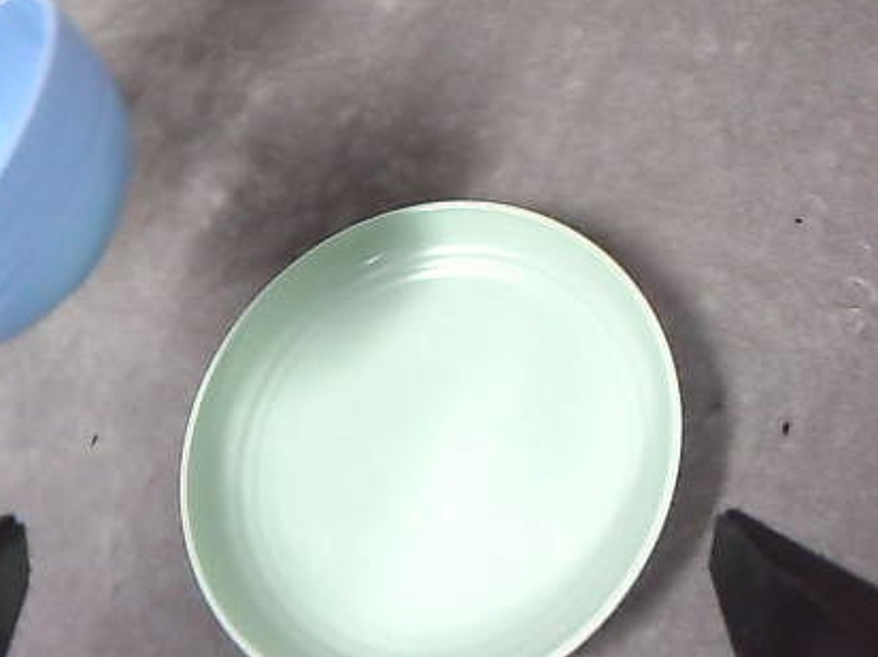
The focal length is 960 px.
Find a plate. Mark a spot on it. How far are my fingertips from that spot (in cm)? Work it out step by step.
Where the fingertips would meet: at (377, 544), depth ≈ 12.3 cm
Plate: at (430, 456), depth ≈ 37.3 cm
Ahead = object depth − fingertip depth = 37.3 − 12.3 = 25.0 cm
Right of the fingertips ≈ 2.3 cm
Down from the fingertips ≈ 2.6 cm
Distance = √(ahead² + right² + down²) = √(25.0² + 2.3² + 2.6²) = 25.2 cm
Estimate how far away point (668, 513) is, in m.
0.33
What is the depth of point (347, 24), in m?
0.51
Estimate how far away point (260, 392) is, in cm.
40.6
